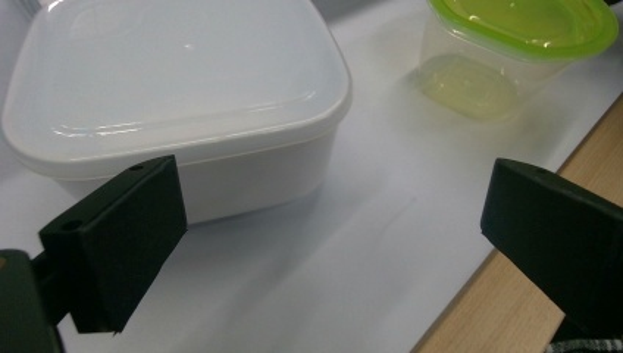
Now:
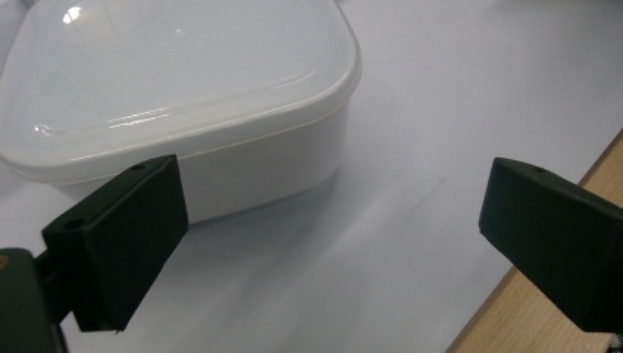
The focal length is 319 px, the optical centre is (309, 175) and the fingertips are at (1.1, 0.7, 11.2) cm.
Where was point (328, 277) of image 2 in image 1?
[312, 281]
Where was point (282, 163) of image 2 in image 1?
[275, 175]
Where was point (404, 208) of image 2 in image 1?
[381, 221]
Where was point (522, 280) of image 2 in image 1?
[477, 291]
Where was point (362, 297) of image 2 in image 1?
[342, 301]
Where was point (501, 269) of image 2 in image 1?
[461, 280]
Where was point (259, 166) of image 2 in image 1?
[252, 176]
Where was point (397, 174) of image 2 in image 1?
[375, 190]
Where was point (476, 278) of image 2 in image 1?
[440, 287]
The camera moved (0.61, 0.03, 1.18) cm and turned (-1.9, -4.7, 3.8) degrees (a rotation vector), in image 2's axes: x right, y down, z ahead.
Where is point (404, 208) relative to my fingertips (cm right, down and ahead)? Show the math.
Match in image 1: (381, 221)
Lens distortion: small
Without the rotation = (381, 221) rotated by (1.9, 4.7, -3.8) degrees = (411, 205)
Shift in x = 411 - 404 = 7 px, too small to triangulate
Depth by eye ≈ 14.6 cm
Right of the camera = (x - centre x) · depth / focal length = (404 - 309) · 14.6 / 319 = 4.3 cm
Down from the camera = (y - centre y) · depth / focal length = (208 - 175) · 14.6 / 319 = 1.5 cm
Offset = (right, down, depth) - fingertips = (4.3, 1.5, 14.6) - (1.1, 0.7, 11.2) = (3.2, 0.8, 3.4) cm
Between the fingers? no
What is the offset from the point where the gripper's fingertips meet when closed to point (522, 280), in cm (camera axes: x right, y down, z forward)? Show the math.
Match in image 1: (477, 291)
Lens distortion: small
Without the rotation = (477, 291) rotated by (1.9, 4.7, -3.8) degrees = (517, 272)
Shift in y = 272 - 280 = -8 px, too small to triangulate
Depth by eye ≈ 13.1 cm
Right of the camera = (x - centre x) · depth / focal length = (522 - 309) · 13.1 / 319 = 8.7 cm
Down from the camera = (y - centre y) · depth / focal length = (280 - 175) · 13.1 / 319 = 4.3 cm
Offset = (right, down, depth) - fingertips = (8.7, 4.3, 13.1) - (1.1, 0.7, 11.2) = (7.6, 3.6, 1.9) cm
Between the fingers? no
